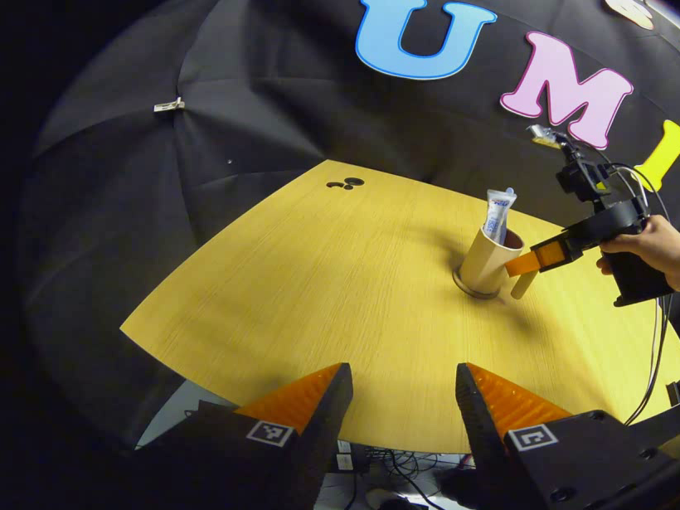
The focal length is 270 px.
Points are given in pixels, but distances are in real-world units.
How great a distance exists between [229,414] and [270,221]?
433mm

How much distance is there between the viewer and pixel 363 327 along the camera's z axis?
315mm

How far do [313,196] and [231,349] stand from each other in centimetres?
41.4

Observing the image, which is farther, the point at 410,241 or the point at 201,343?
the point at 410,241

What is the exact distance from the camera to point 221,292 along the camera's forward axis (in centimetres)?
33.7

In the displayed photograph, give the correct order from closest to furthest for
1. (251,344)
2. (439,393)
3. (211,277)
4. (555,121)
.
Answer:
(439,393)
(251,344)
(211,277)
(555,121)

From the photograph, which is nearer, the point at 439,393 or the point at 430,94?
the point at 439,393

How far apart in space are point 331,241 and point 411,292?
169mm

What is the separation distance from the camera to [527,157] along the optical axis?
0.557 meters

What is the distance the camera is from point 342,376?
0.447ft

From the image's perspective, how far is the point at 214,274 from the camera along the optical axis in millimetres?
362

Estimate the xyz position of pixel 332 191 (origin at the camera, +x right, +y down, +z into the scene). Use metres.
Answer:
(-0.022, -0.171, 0.620)

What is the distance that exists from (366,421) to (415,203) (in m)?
0.551

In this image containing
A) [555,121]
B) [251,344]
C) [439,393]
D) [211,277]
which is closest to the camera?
[439,393]

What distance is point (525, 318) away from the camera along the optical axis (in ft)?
1.096

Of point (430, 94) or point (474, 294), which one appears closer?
point (474, 294)

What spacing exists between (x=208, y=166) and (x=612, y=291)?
1.191 m

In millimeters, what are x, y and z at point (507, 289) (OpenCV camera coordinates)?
(287, 72, 390)

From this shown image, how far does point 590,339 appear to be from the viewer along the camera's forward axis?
289 millimetres

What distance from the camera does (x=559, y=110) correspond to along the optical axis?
416mm

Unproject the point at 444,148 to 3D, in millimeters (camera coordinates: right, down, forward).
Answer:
(275, -345, 646)

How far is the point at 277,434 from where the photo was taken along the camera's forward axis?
0.074m

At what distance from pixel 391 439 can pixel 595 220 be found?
0.335m
